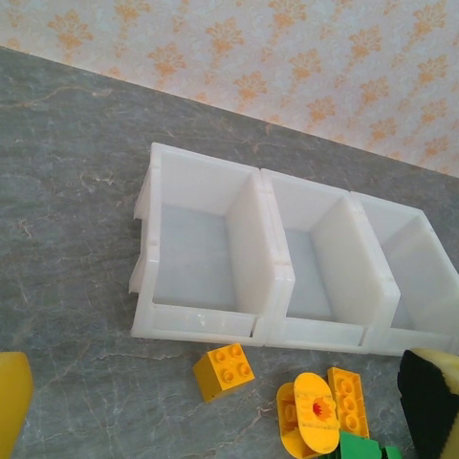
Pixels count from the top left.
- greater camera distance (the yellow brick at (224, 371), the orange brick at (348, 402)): orange brick
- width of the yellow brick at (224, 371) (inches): 2
